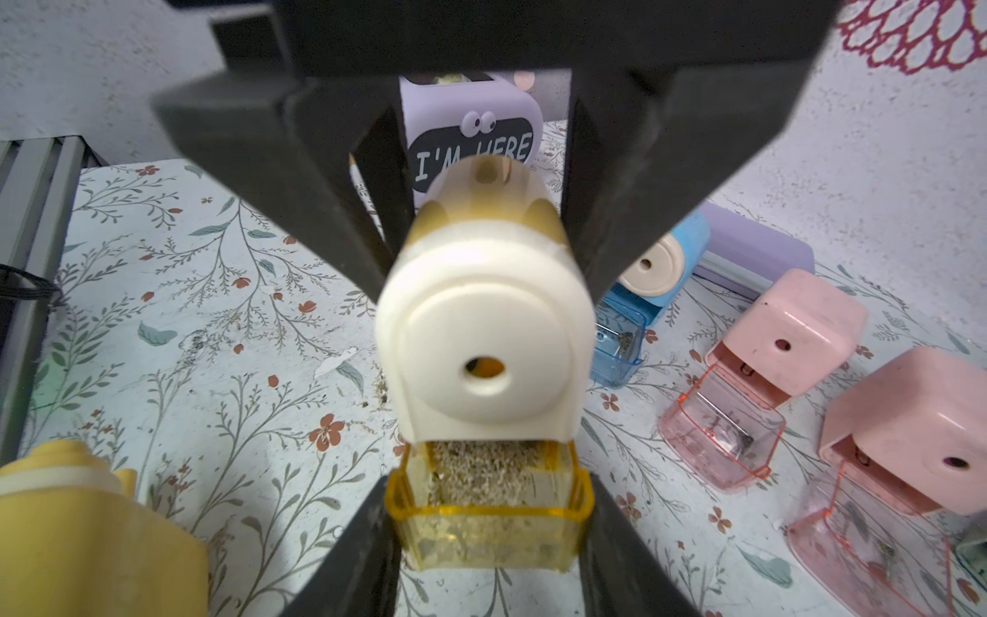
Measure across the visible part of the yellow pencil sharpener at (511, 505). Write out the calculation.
Physical span ≈ 4.9 cm
Opposite edges: (385, 503), (593, 507)
Span in pixels = √((593 - 385)² + (507 - 503)²) = 208 px
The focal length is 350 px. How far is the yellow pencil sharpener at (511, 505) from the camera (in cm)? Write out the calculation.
Depth = focal length · physical span / span in pixels = 350 · 4.9 / 208 = 8.2 cm
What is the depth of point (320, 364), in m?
0.23
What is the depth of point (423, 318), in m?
0.06
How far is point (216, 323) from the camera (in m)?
0.24
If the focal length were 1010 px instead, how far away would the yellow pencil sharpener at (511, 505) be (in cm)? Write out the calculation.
Depth = focal length · physical span / span in pixels = 1010 · 4.9 / 208 = 23.8 cm
